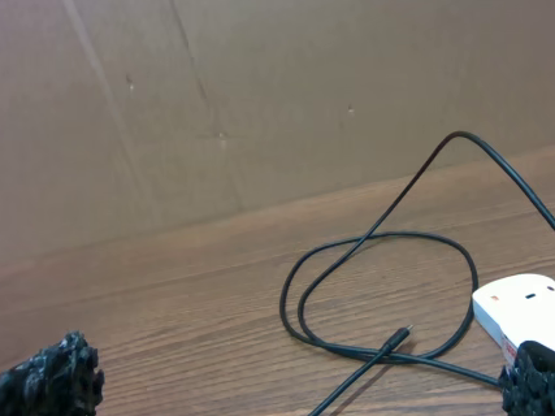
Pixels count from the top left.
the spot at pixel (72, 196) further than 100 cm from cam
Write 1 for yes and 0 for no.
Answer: 0
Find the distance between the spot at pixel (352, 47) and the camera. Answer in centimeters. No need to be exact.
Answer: 55 cm
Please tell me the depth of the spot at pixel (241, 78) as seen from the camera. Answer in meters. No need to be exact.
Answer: 0.58 m
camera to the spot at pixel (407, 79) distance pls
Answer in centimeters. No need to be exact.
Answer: 55 cm
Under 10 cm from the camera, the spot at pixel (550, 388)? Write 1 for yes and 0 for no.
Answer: 1
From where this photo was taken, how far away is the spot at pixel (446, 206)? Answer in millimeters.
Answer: 499 mm
